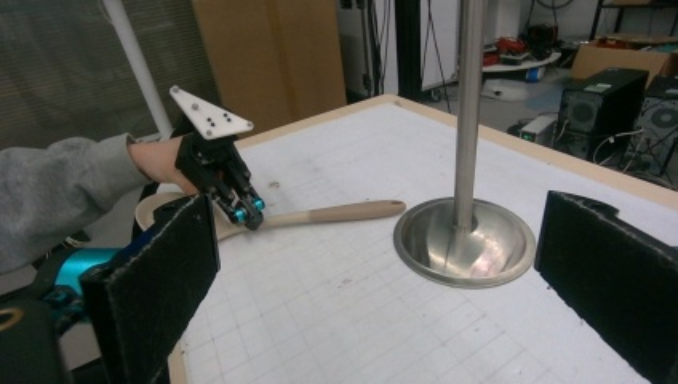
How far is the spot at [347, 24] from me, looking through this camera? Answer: 2.530 m
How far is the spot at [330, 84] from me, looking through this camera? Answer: 2.210 m
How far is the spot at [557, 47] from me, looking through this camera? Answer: 3.355 m
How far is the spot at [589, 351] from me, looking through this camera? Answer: 0.259 m
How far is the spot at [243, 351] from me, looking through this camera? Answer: 0.300 m
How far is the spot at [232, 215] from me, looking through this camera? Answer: 0.408 m
